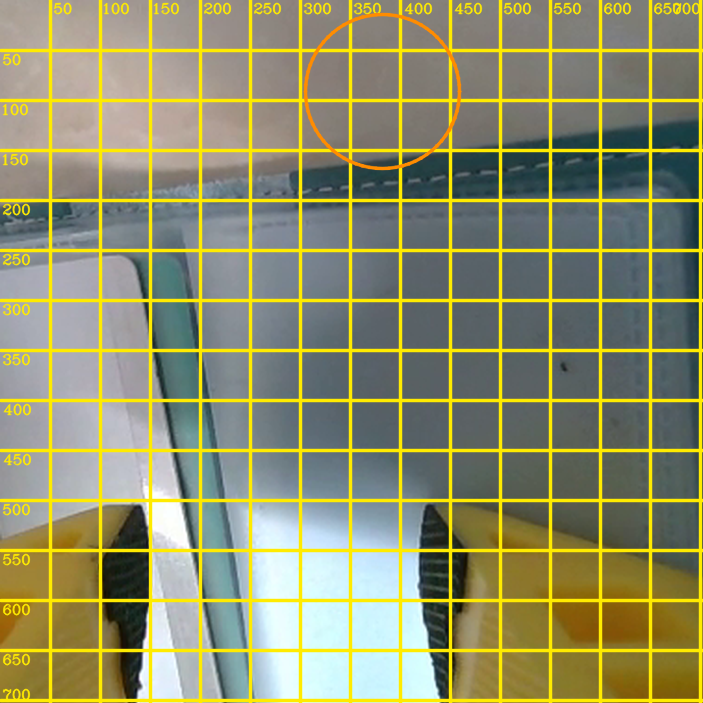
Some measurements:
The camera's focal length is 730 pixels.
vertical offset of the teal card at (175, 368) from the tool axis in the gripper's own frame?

Up 1.3cm

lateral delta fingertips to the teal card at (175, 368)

Left 1.6cm

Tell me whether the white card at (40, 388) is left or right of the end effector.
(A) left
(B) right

(A) left

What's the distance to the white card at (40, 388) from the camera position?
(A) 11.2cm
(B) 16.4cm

(A) 11.2cm

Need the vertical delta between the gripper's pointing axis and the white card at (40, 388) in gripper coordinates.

Up 0.7cm

